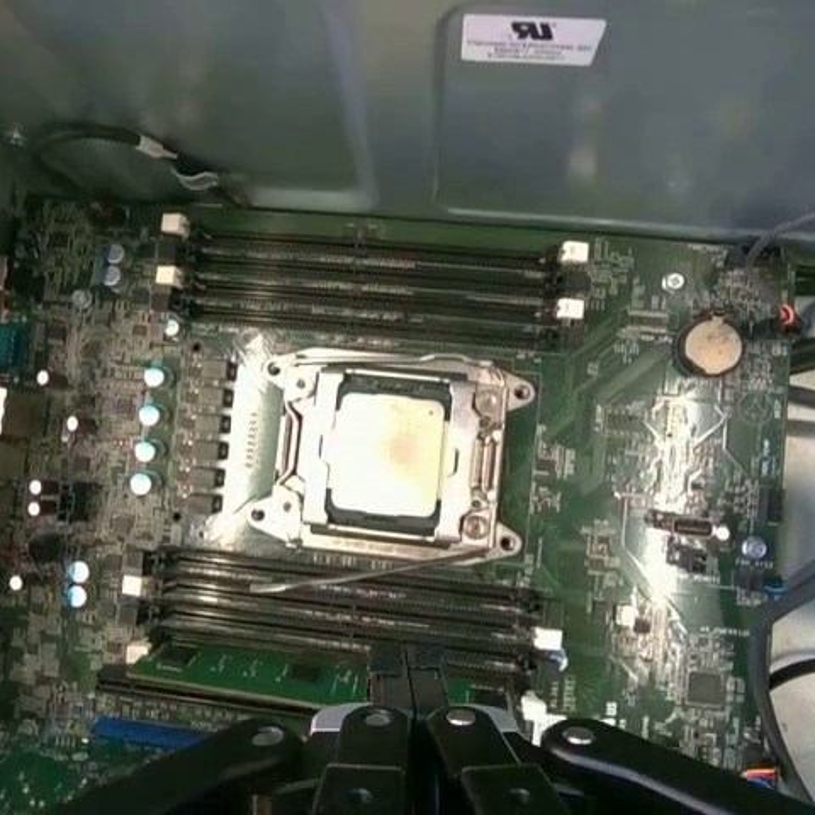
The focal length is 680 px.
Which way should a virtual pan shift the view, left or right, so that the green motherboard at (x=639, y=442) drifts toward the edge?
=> left
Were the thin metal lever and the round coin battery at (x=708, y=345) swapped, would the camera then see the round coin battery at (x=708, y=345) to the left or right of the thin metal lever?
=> left
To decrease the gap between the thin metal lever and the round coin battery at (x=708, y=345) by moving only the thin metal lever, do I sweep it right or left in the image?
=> right
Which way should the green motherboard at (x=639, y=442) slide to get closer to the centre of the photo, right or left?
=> left
